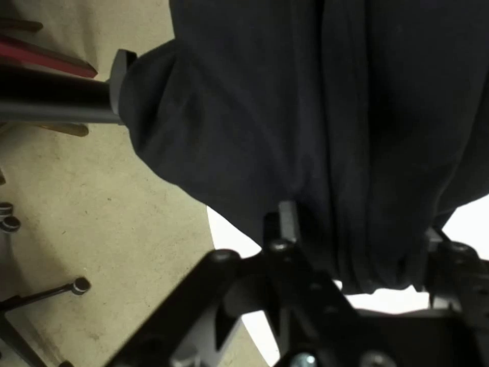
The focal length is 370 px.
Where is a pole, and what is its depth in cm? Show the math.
Location: (34, 97)
Edges: (31, 121), (35, 70)
Apparent size = sqrt((35 - 31)^2 + (121 - 70)^2) = 51 px
Real size ≈ 2.7 cm
Depth = focal length * real size / apparent size = 370 * 2.7 / 51 = 19.6 cm
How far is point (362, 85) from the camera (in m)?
0.13
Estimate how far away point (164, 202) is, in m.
1.35
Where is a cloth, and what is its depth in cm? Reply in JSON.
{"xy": [355, 127], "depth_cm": 12.9}
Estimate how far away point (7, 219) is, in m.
1.48
